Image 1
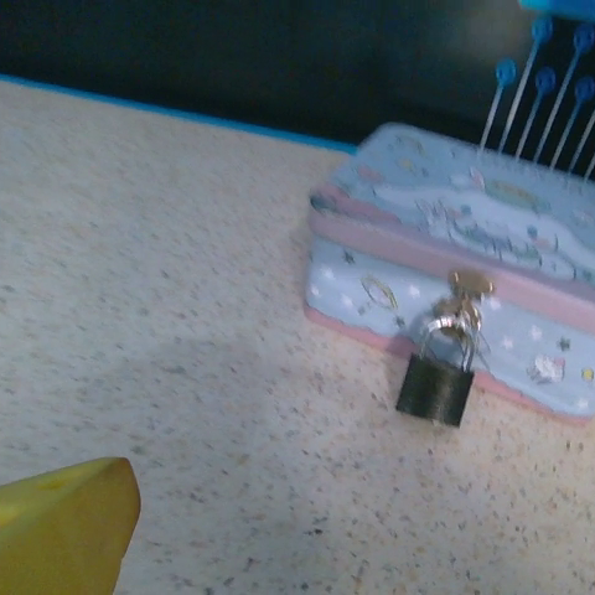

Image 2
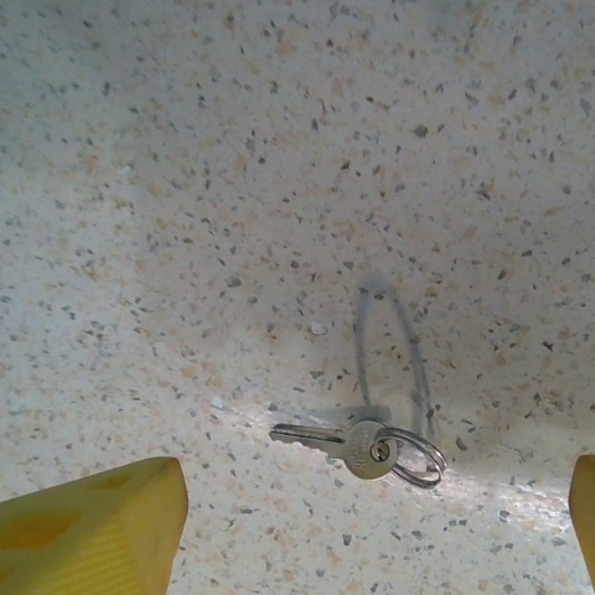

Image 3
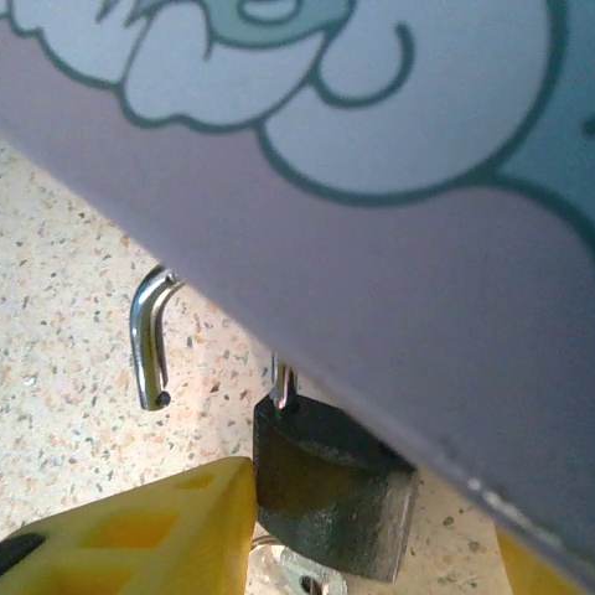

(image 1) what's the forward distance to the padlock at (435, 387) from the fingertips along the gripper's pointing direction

The padlock at (435, 387): 4.6 inches.

